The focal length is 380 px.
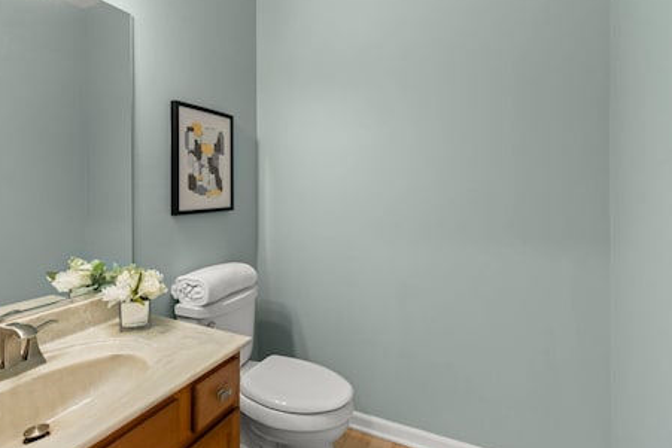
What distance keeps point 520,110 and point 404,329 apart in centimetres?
111

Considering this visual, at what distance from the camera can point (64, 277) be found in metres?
1.09

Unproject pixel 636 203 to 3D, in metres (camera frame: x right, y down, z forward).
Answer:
(0.93, -0.07, 1.29)

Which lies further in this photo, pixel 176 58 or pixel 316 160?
pixel 316 160

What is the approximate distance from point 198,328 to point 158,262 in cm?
43

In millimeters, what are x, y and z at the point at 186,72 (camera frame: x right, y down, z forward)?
(-678, -689, 1603)

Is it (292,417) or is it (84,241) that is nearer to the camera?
(84,241)

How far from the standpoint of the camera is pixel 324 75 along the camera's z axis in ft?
6.36

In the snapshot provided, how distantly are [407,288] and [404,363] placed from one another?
370mm

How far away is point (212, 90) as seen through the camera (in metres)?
1.76

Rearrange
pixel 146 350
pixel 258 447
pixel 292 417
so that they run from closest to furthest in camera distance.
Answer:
pixel 146 350 → pixel 292 417 → pixel 258 447

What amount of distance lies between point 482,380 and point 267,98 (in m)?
1.75

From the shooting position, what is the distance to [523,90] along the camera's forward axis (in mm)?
1620

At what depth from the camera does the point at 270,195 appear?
2136 millimetres

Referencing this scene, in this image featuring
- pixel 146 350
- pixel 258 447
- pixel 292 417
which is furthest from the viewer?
pixel 258 447

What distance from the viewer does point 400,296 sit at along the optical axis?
192 cm

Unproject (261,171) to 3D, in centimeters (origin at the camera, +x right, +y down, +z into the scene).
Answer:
(-44, -31, 214)

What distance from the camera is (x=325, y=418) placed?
56.6 inches

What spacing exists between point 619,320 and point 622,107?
770mm

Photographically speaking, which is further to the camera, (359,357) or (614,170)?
(359,357)

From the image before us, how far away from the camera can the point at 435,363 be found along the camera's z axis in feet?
6.22

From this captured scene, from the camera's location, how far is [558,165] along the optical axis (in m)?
1.62

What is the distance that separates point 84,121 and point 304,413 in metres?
1.27
